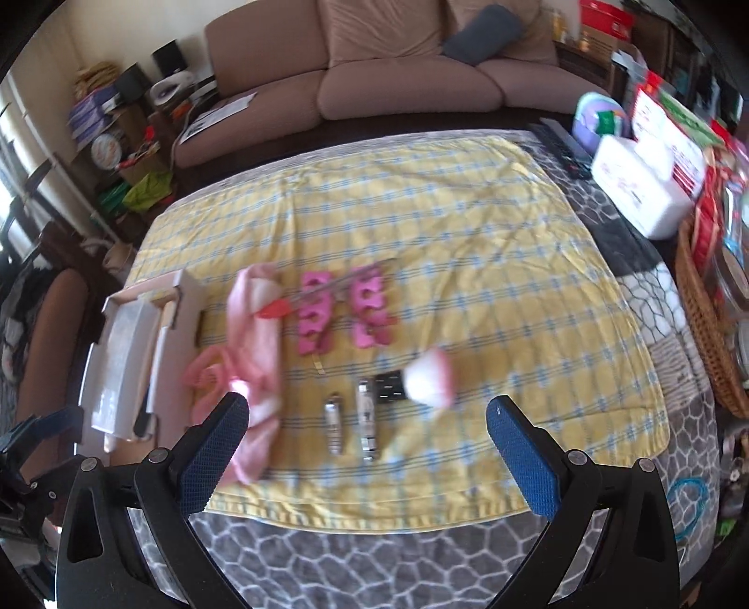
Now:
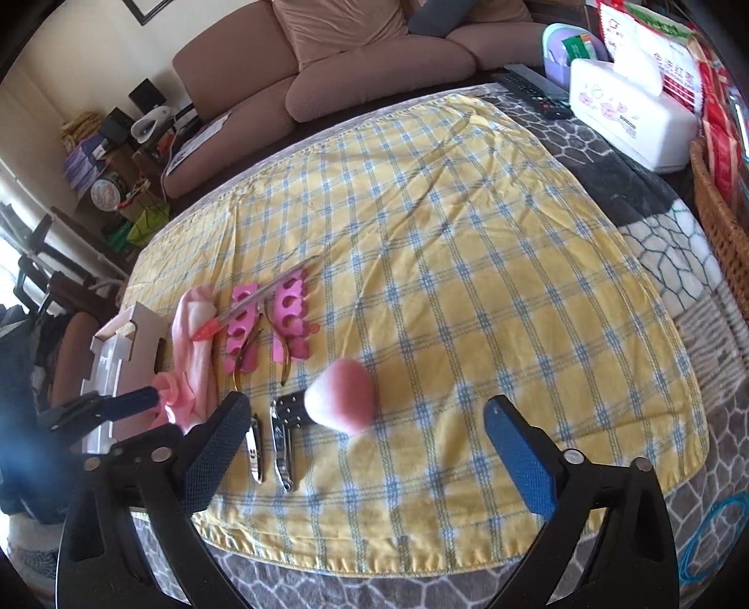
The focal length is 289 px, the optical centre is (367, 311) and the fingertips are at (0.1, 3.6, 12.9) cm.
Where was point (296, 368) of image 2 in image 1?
[377, 353]
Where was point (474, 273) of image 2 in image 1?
[520, 295]
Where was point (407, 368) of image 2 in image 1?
[475, 359]
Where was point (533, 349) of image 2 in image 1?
[558, 354]
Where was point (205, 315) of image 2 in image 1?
[272, 293]
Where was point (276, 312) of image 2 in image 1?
[354, 302]
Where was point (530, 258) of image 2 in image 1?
[557, 291]
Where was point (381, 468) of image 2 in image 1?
[457, 435]
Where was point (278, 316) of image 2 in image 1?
[357, 306]
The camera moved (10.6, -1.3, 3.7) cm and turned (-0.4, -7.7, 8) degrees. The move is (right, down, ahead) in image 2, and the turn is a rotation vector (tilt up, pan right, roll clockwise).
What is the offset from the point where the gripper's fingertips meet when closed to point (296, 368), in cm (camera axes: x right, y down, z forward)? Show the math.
In image 1: (377, 353)
Lens distortion: small
With the camera's turn undone = (377, 353) rotated by (0.4, 7.7, -8) degrees = (422, 347)
Disparity in x = 422 - 296 = 126 px
Pixels from centre = 422 - 367 = 55 px
Depth = (focal length * move right - pixels from centre * move ahead) / disparity = (289 * 10.6 - 55 * 3.7) / 126 = (3063.4 - 203.5) / 126 = 2859.9 / 126 = 22.7 cm
Right of the camera: about -5.8 cm
Down from the camera: about 4.7 cm
From the fingertips = (right, down, depth) - fingertips = (-5.8, 4.7, 22.7) - (0.1, 3.6, 12.9) = (-5.9, 1.1, 9.8) cm
Is that point where the fingertips would close? no
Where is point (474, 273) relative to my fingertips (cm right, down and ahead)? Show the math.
In image 1: (520, 295)
Lens distortion: too large to triangulate
Estimated depth: about 20.5 cm
Right of the camera: about 8.0 cm
Down from the camera: about -2.8 cm
From the fingertips = (right, down, depth) - fingertips = (8.0, -2.8, 20.5) - (0.1, 3.6, 12.9) = (7.9, -6.4, 7.6) cm
Is that point where the fingertips would close? no
